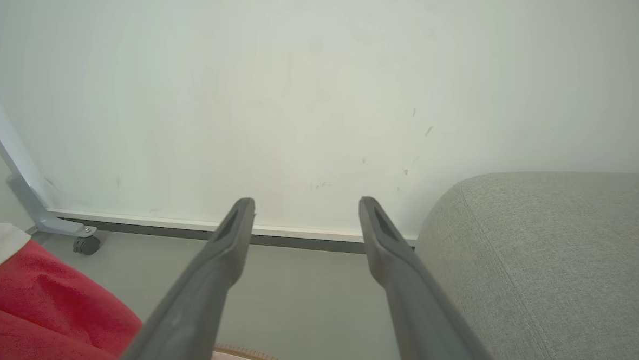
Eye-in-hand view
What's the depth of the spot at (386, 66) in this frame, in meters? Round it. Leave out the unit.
0.46
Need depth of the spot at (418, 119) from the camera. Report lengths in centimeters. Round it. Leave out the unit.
50
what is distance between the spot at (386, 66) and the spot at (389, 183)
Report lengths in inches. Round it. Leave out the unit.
9
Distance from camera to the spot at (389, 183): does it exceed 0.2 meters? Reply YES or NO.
YES
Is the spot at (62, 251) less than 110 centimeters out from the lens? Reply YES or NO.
YES
